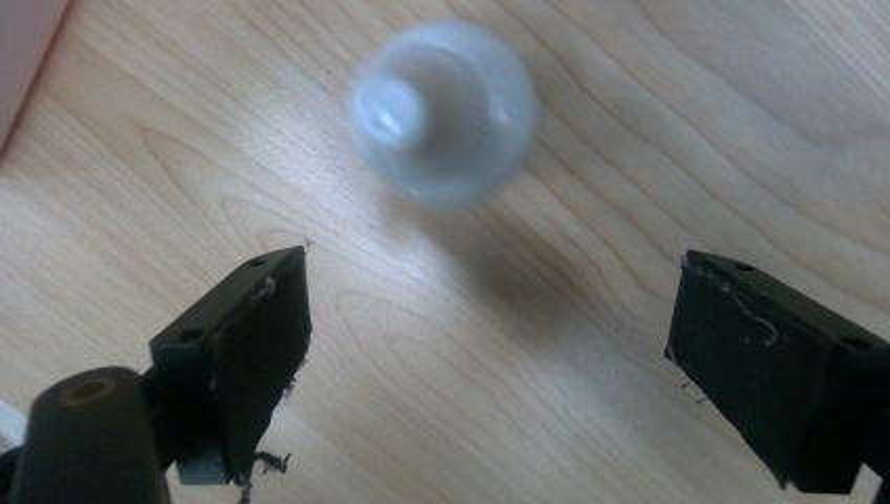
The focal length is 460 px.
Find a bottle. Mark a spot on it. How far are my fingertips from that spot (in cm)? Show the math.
Where the fingertips would meet: at (480, 286), depth ≈ 11.2 cm
Bottle: at (446, 112), depth ≈ 12.1 cm
Ahead = object depth − fingertip depth = 12.1 − 11.2 = 0.9 cm
Right of the fingertips ≈ -0.8 cm
Down from the fingertips ≈ -4.6 cm
Distance = √(ahead² + right² + down²) = √(0.9² + (-0.8)² + (-4.6)²) = 4.8 cm
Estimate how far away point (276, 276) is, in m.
0.085
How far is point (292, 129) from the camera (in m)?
0.127
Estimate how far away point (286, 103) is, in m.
0.125
